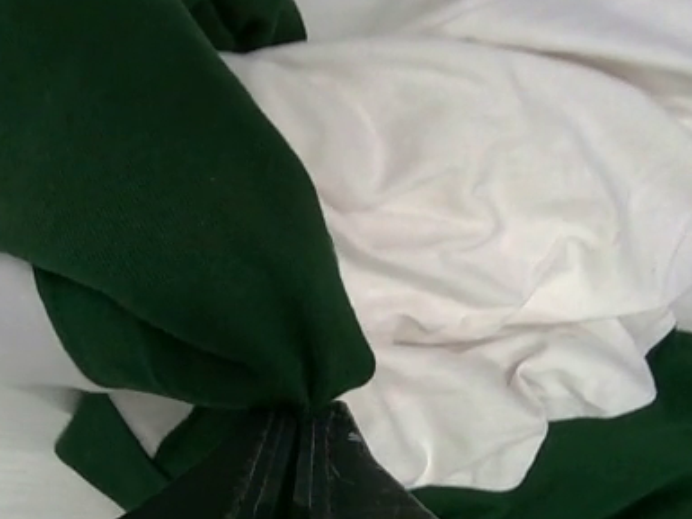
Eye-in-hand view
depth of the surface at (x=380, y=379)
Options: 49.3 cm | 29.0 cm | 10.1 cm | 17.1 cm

29.0 cm

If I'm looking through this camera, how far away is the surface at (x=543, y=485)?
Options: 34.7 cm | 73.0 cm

34.7 cm

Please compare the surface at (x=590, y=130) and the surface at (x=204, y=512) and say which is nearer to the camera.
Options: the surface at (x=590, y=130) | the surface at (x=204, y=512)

the surface at (x=204, y=512)

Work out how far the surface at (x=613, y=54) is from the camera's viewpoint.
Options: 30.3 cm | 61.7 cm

30.3 cm

